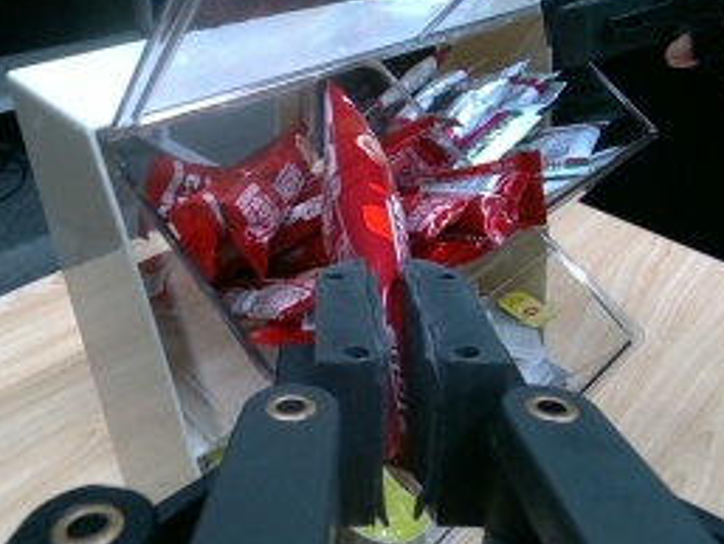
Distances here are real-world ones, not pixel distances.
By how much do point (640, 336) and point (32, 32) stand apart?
1981mm

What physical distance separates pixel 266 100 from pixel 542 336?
242mm

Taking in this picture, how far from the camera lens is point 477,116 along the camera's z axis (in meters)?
0.286

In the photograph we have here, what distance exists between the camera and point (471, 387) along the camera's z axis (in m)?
0.078

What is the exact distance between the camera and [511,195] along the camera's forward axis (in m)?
0.211

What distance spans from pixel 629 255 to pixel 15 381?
1.766 ft

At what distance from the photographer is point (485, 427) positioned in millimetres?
78

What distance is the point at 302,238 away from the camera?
0.707 ft

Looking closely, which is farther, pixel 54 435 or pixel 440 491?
pixel 54 435

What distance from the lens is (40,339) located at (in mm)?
444

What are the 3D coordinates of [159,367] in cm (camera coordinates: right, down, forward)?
(-7.3, 3.4, 21.4)

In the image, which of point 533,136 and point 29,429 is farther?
point 29,429

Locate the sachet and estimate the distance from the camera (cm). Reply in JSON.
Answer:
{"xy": [362, 204], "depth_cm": 12.9}

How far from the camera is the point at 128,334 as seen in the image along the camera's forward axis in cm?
22.3

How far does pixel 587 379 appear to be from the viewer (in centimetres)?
35.5

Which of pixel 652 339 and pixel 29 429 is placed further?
pixel 652 339

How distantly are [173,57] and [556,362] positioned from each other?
308 millimetres

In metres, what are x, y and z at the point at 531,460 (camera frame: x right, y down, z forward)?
(0.017, 0.019, 0.063)
